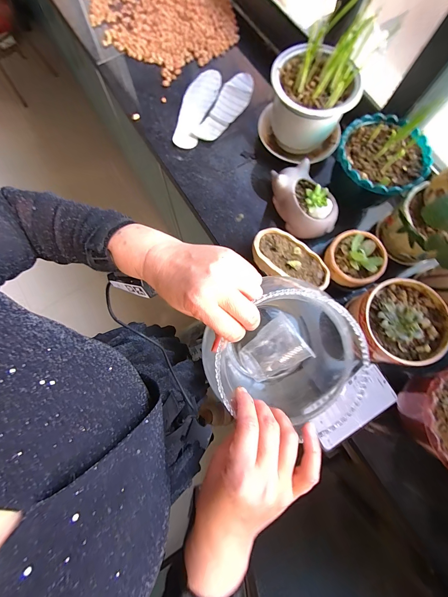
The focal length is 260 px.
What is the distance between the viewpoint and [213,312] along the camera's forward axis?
0.216 metres

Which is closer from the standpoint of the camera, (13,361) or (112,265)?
(13,361)

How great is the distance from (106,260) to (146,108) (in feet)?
1.624

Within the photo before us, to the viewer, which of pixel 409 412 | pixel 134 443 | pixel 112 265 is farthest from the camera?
pixel 409 412

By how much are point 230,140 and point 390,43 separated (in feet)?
1.063

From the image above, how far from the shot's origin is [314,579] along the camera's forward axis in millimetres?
617

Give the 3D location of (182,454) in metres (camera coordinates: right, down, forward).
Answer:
(-0.067, 0.246, 0.410)

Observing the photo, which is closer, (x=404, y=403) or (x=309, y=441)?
(x=309, y=441)

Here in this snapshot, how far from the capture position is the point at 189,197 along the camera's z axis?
53.1cm

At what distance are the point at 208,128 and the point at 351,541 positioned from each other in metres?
1.052

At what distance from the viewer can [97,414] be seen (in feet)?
0.686

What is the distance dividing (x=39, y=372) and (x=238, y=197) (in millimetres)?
461

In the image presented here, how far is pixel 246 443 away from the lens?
21.9 centimetres

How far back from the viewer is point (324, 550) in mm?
679

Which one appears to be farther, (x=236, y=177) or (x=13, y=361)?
(x=236, y=177)

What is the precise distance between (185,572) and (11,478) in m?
0.186

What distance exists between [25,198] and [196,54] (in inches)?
23.22

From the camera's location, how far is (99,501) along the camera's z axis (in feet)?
0.604

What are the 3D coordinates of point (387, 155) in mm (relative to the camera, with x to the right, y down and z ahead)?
(270, -239, 425)

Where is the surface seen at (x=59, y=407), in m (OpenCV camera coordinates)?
(-0.123, 0.081, 0.191)

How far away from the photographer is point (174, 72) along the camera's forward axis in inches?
22.96

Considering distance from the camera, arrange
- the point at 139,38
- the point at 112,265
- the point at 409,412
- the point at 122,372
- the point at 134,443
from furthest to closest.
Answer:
the point at 139,38, the point at 409,412, the point at 112,265, the point at 122,372, the point at 134,443

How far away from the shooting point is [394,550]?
1.967 ft
